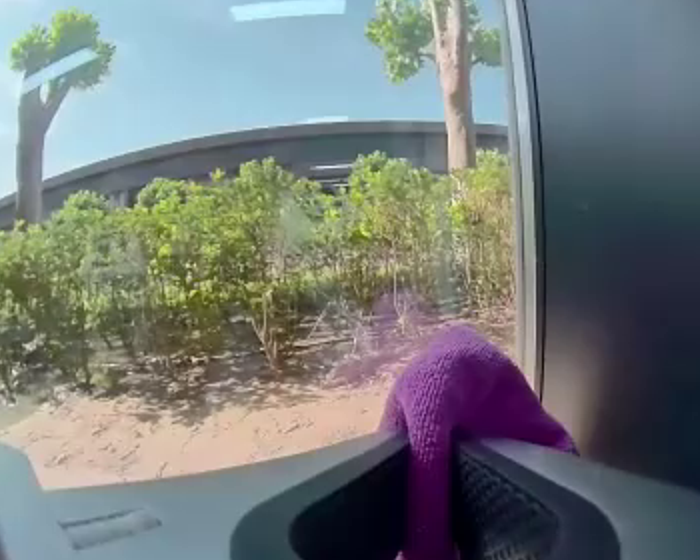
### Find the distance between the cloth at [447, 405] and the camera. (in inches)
roughly 3.6 in

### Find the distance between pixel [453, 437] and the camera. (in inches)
roughly 3.5 in

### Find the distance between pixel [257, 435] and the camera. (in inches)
roughly 30.7 in

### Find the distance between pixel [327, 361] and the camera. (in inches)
roughly 46.8 in

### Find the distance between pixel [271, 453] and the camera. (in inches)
roughly 27.2 in

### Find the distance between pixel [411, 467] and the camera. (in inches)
roughly 3.5 in

